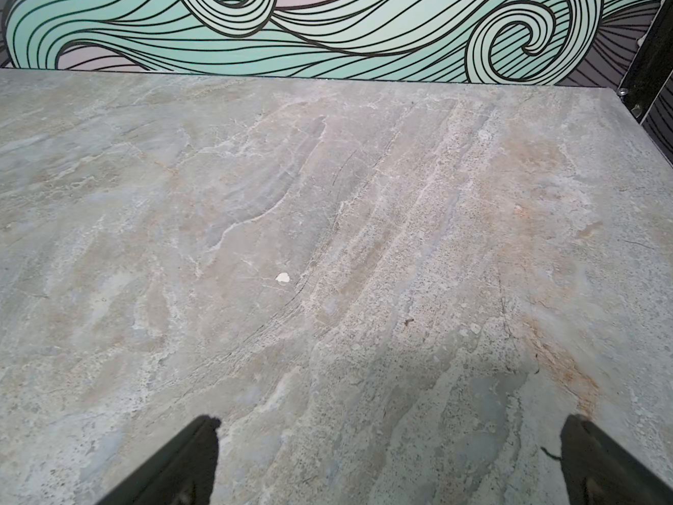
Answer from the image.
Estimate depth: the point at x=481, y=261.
Maybe 221 mm.
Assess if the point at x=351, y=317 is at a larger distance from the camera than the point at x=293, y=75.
No.
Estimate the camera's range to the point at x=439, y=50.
389 mm.
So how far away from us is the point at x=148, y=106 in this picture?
The point at x=148, y=106 sits about 369 mm away.
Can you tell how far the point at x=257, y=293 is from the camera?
Roughly 222 mm from the viewpoint.
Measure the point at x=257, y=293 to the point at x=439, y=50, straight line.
It's about 344 mm.
